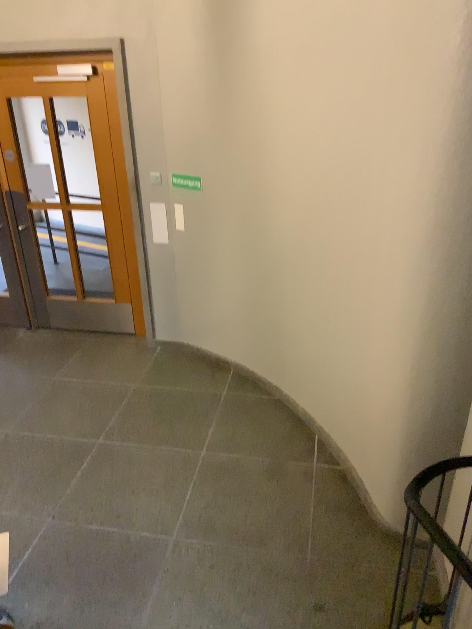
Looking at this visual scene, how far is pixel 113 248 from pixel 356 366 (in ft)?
8.20

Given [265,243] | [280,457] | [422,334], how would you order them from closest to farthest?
[422,334]
[280,457]
[265,243]

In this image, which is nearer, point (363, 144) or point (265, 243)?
point (363, 144)

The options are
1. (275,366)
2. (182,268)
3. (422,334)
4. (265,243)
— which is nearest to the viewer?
(422,334)

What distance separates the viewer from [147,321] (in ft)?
15.4

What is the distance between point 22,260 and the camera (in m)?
4.73

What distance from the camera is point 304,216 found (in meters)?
3.15

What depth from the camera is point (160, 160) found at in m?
4.01

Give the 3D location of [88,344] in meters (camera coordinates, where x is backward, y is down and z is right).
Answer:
(-4.77, 0.33, -1.34)

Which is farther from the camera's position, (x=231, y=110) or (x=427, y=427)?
(x=231, y=110)

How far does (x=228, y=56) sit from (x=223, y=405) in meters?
2.40

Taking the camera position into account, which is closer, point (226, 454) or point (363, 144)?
point (363, 144)

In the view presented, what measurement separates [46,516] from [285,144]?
2562mm

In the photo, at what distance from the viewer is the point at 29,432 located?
11.9 feet

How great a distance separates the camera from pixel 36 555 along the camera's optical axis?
2715mm

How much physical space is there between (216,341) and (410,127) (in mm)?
2618

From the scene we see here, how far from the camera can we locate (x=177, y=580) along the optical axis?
8.45 feet

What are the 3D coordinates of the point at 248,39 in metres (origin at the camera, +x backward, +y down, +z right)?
(-3.17, -1.63, 0.08)

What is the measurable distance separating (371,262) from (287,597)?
65.5 inches

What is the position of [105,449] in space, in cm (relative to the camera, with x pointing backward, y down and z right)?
(-346, 94, -86)

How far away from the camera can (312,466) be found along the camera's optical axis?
325cm

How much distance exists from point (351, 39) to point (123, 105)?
1993 mm

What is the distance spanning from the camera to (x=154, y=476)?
3.23 meters
